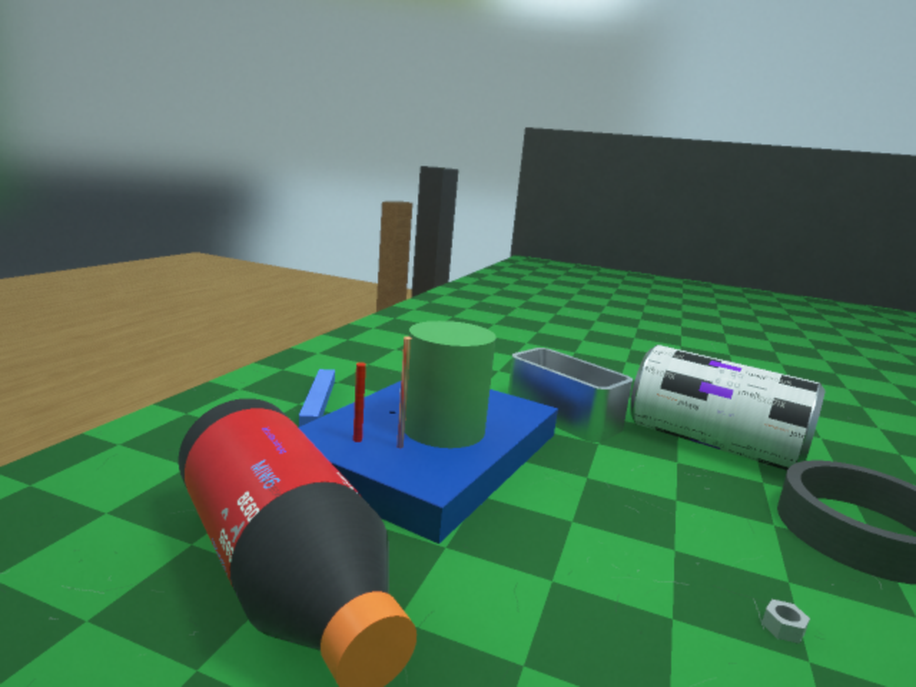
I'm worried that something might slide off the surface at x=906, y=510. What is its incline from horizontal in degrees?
90°
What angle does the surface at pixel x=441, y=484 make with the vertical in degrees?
90°
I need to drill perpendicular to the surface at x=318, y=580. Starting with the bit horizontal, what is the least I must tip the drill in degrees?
46°
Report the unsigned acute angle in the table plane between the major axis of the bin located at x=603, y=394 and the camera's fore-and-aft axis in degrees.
46°
